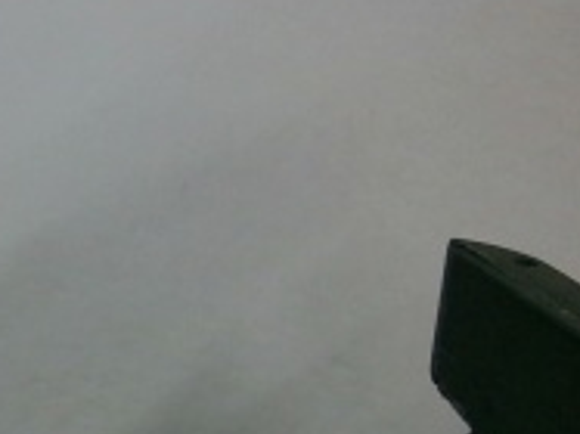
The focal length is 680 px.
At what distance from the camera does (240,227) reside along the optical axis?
164 mm

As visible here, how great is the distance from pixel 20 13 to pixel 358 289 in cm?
13.7

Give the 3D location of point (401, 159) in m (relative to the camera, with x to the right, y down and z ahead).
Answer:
(0.027, -0.014, 0.178)

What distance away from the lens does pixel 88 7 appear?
0.206m

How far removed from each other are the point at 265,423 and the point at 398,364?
0.031 meters

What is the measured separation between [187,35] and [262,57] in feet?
0.079

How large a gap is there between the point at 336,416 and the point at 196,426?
28mm

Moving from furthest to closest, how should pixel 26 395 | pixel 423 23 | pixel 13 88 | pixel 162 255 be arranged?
pixel 423 23, pixel 13 88, pixel 162 255, pixel 26 395

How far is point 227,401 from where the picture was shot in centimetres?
14.0

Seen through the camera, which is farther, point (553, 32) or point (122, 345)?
point (553, 32)

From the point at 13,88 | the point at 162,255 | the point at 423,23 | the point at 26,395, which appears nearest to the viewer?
the point at 26,395

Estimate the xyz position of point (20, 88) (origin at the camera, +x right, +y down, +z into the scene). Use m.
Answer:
(-0.078, -0.038, 0.186)

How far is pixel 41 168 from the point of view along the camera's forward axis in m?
0.170

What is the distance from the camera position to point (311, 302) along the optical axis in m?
0.154

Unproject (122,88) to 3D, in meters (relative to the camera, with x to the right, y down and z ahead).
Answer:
(-0.048, -0.037, 0.187)

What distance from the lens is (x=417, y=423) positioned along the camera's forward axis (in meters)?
0.140

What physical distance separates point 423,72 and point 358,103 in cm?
2.1

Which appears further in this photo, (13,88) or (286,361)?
(13,88)

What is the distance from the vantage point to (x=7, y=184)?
0.167 meters

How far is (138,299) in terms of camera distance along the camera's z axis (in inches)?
5.96

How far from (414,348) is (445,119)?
6.6 cm

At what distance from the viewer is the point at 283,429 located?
0.137 meters

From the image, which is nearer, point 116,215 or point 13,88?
point 116,215
